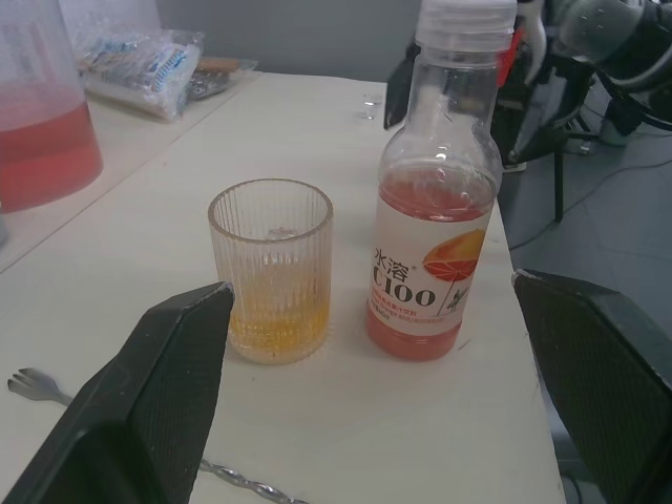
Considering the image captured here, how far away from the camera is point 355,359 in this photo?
26.0cm

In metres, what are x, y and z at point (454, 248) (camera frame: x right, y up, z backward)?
(0.062, 0.002, -0.215)

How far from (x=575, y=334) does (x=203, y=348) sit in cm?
7.0

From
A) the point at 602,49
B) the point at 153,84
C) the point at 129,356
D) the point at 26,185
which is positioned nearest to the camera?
the point at 129,356

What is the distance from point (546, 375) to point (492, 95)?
154 mm

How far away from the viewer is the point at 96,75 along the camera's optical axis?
594mm

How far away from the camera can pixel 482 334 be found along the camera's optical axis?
274mm

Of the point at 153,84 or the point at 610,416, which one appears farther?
the point at 153,84

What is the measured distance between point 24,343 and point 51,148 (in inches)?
8.31

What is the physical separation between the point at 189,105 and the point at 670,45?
0.567m

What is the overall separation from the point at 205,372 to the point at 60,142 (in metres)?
0.415

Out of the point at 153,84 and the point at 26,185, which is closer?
the point at 26,185

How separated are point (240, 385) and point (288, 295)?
2.53 inches

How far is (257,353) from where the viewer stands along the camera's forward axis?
0.252m

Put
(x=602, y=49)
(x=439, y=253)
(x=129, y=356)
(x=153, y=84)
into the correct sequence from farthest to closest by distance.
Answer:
(x=153, y=84) → (x=602, y=49) → (x=439, y=253) → (x=129, y=356)

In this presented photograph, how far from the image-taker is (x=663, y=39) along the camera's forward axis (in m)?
0.307

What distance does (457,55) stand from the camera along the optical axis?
178mm

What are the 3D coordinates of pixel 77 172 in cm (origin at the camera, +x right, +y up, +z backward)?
(-26.1, 8.0, -41.4)

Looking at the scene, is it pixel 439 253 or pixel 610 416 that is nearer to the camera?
pixel 610 416

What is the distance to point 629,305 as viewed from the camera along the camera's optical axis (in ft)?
0.232

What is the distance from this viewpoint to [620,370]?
0.211 ft

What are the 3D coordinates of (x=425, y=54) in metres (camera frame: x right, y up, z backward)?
(0.041, 0.089, -0.185)

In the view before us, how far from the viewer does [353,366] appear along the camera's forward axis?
0.255 meters
